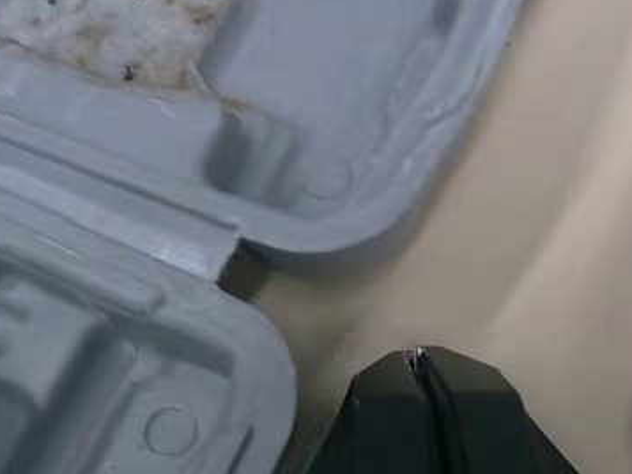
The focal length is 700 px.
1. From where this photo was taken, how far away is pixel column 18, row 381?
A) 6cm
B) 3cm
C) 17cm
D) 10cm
D
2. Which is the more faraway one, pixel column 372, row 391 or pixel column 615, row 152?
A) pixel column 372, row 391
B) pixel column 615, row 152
B
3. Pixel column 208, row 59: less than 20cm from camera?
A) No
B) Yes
B
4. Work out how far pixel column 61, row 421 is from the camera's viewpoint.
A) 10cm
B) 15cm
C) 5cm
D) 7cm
A
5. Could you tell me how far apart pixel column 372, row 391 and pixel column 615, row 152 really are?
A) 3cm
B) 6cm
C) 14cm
B
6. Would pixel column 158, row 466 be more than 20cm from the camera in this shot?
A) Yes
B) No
B
